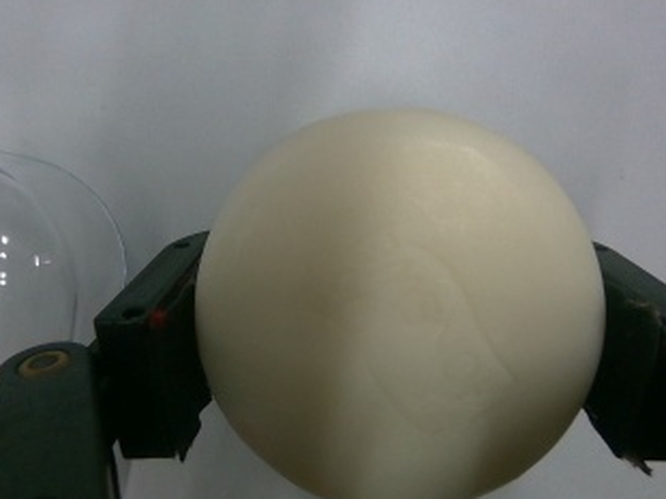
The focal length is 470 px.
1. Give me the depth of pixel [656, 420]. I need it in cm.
6.7 cm.
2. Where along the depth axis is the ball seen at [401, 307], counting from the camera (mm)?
61 mm.
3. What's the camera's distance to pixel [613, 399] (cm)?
7.2 cm.
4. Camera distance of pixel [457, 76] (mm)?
98 mm.
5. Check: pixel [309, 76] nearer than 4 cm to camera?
No.
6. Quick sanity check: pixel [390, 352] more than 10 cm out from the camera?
No.
